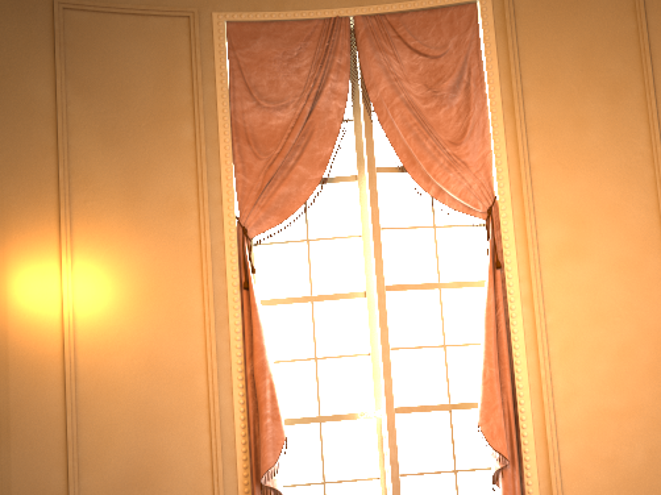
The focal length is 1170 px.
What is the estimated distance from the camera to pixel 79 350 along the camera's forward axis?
5.57m

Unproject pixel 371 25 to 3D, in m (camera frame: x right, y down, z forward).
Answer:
(0.22, -1.14, 6.15)

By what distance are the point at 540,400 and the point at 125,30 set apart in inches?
109

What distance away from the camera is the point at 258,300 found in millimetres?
5750

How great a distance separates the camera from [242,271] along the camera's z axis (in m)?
5.82

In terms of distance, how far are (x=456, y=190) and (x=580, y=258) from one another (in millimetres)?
709

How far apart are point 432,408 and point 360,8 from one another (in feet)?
6.89

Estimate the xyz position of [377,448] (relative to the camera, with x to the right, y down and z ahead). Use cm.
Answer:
(23, 101, 581)

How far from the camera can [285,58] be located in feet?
20.0

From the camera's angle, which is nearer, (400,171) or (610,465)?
(610,465)

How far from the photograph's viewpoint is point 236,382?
568cm

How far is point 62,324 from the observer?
558 cm

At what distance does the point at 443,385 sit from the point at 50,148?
2.21 m

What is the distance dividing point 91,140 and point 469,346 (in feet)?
6.91

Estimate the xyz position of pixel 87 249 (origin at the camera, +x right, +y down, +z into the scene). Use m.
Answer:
(-1.15, 0.02, 5.71)

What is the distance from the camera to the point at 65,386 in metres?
5.51

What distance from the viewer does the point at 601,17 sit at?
577 cm

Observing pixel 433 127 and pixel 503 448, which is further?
pixel 433 127

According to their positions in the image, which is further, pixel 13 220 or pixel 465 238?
pixel 465 238

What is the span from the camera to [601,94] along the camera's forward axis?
5.69m

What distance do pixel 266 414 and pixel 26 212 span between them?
4.80 ft
